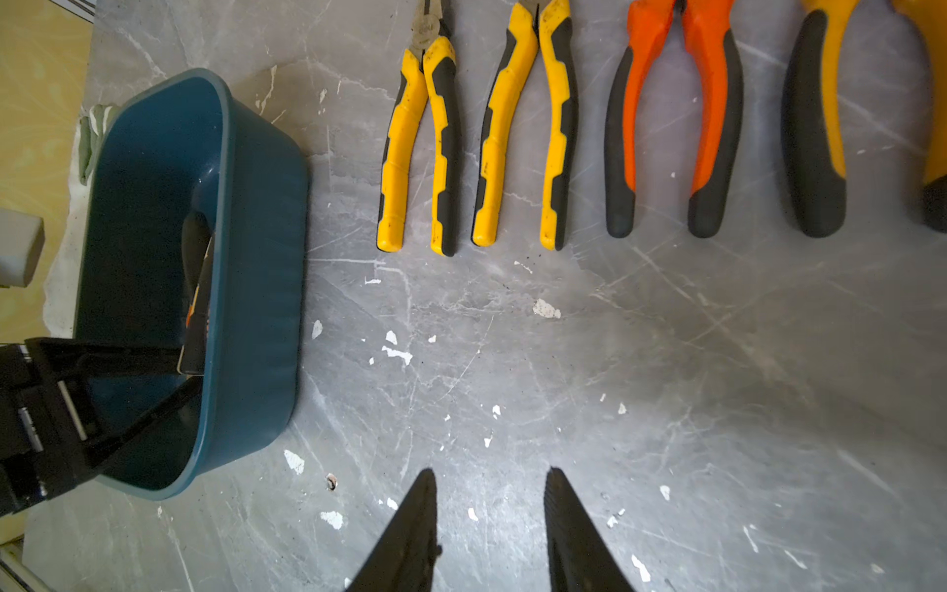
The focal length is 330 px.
In a right-to-left scan of the image, is the dark teal storage box at x=189, y=153 met before or after the midpoint? After
Suppose the image is cut in two down the middle and only the right piece is saved. Is the pliers at x=619, y=124 in the saved piece? Yes
Which side of the pliers at x=619, y=124 do I nudge, left or right, so it ends up closer to the middle of the image? Right
